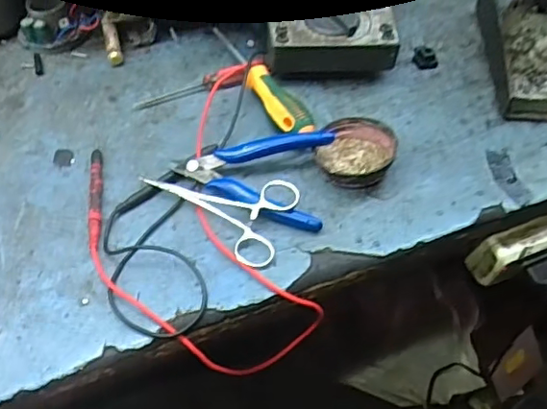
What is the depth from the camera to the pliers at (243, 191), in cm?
45.3
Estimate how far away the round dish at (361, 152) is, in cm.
45.7
